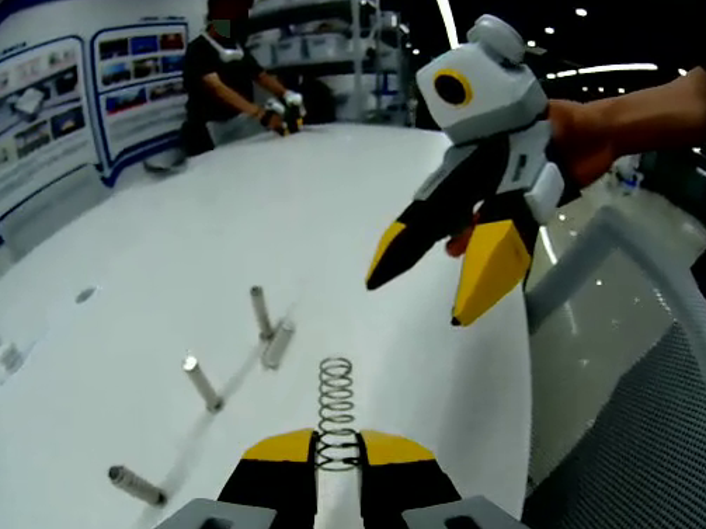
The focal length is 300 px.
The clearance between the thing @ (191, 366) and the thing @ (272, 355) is 0.053 metres.
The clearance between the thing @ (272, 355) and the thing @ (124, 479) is 0.143 metres.
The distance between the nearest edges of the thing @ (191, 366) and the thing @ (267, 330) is 0.076 metres.
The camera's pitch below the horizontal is 34°.
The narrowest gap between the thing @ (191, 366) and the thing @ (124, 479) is 0.080 metres.
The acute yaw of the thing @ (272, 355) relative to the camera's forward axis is 13°.
